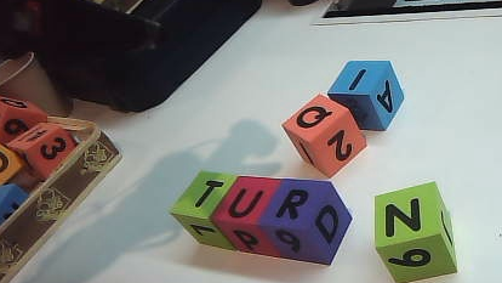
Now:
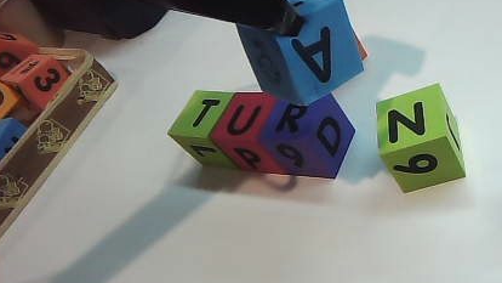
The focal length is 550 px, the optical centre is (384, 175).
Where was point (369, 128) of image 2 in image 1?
[366, 218]
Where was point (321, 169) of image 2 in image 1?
[317, 255]
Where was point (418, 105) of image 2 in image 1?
[415, 201]
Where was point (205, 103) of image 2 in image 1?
[209, 185]
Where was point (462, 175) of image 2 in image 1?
[454, 271]
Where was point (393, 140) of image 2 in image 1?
[389, 234]
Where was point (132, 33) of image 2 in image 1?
[141, 107]
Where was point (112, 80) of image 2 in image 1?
[116, 152]
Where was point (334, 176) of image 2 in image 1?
[329, 263]
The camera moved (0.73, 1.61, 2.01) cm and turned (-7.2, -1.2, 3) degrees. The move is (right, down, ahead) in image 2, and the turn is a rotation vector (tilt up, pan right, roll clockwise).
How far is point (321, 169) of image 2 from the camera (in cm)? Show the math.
Same point in image 1: (317, 255)
Lens distortion: small
With the camera's turn undone = (317, 255) rotated by (7.2, 1.2, -3) degrees = (332, 188)
Parallax in y = 188 − 169 = 19 px
Pixels from centre = 188 − 175 = 13 px
Depth = (focal length × move down − pixels from centre × move ahead) ÷ parallax = (550 × 1.61 − 13 × 2.01) ÷ 19 = (885.5 − 26.13) ÷ 19 = 859.37 ÷ 19 = 45.2 cm
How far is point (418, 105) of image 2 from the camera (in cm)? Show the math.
Same point in image 1: (415, 201)
Lens distortion: small
With the camera's turn undone = (415, 201) rotated by (7.2, 1.2, -3) degrees = (426, 130)
Parallax in y = 130 − 105 = 25 px
Pixels from centre = 130 − 175 = -45 px
Depth = (focal length × move down − pixels from centre × move ahead) ÷ parallax = (550 × 1.61 − (-45) × 2.01) ÷ 25 = (885.5 − (-90.45)) ÷ 25 = 975.95 ÷ 25 = 39.0 cm
